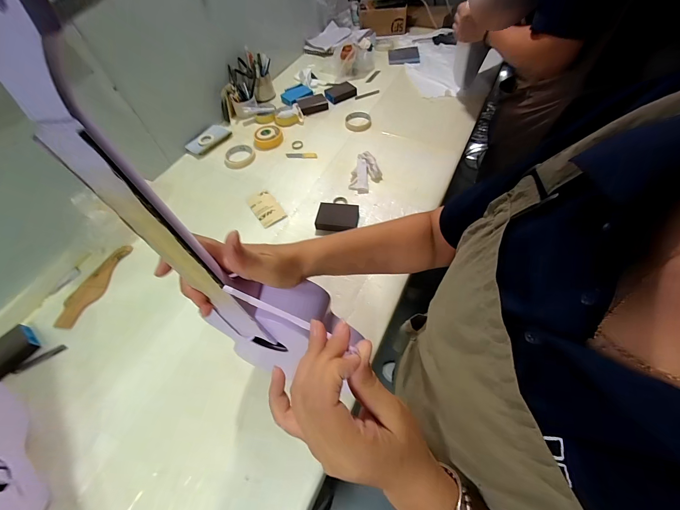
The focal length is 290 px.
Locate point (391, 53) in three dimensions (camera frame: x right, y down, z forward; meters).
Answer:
(0.197, -0.770, 1.107)

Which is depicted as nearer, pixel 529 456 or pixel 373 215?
pixel 529 456

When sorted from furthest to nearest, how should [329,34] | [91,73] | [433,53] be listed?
[329,34] > [433,53] > [91,73]

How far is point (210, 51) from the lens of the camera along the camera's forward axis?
3.278ft

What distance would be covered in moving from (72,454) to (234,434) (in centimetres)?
27.2

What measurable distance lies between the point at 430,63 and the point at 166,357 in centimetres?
120.8

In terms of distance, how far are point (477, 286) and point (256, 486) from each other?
0.463m

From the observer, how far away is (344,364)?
0.175 metres

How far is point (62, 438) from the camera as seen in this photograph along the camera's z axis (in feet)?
1.630

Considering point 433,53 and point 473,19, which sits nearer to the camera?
point 473,19

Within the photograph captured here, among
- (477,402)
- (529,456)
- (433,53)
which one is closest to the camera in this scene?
(529,456)

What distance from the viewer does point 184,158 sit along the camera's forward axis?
893 mm

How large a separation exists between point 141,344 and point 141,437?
0.550 feet

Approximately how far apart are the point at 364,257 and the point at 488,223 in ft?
0.443

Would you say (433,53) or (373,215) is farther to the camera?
(433,53)

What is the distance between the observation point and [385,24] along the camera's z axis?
113.9 cm

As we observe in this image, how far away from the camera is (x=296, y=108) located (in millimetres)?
966

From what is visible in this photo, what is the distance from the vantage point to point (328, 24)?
1212 mm

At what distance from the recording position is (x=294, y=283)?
28.5cm

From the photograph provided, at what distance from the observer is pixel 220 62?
41.10 inches

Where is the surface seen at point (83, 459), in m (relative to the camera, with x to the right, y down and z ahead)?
(-0.426, 0.338, 0.481)

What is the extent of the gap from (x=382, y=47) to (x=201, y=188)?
90.2cm

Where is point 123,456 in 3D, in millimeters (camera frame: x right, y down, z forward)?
(-357, 333, 479)
